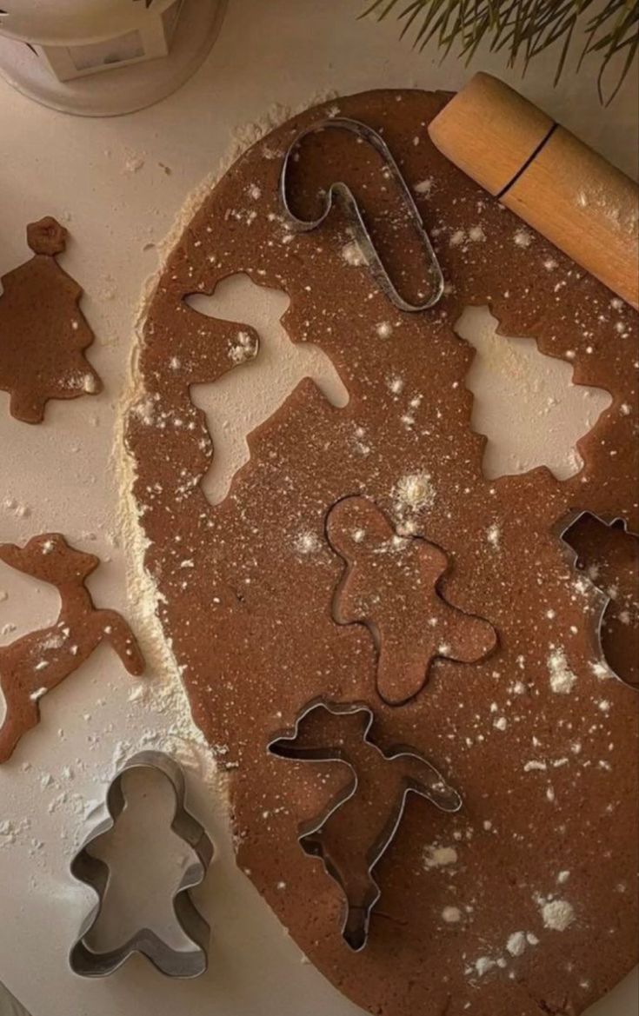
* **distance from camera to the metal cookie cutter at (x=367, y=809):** 528 mm.
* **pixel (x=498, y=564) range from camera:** 527 mm.
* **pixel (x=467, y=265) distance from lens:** 525 mm.
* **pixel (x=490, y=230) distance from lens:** 524 mm.
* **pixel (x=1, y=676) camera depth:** 520 mm.
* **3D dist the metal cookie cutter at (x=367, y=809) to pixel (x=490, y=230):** 195 mm.
